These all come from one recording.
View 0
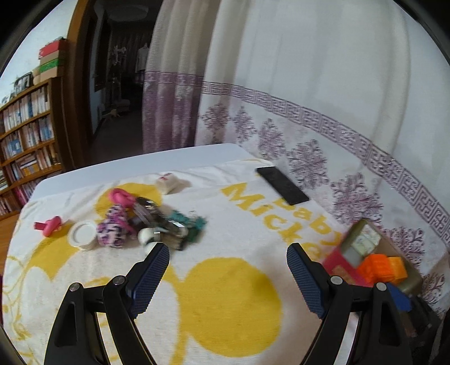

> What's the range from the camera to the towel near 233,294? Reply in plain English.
It's about 0.210 meters away.
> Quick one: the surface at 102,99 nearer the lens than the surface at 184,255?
no
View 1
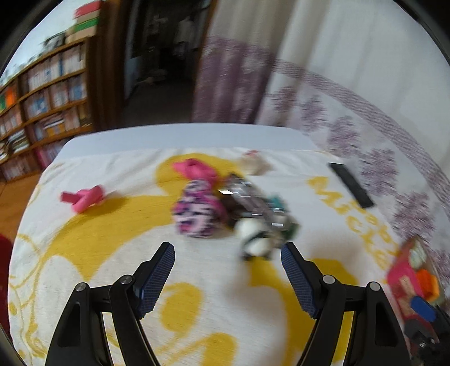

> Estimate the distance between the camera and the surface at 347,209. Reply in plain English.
Depth: 0.301 meters.
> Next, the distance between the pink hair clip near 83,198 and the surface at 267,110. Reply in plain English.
Around 0.605 meters.
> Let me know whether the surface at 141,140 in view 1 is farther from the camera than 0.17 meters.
yes
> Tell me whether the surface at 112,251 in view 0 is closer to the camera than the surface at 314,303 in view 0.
no
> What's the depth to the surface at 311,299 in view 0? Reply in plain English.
0.069 meters from the camera.
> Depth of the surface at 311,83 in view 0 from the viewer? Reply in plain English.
That's 0.311 meters.
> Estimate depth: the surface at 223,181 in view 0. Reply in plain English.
0.427 meters, roughly.
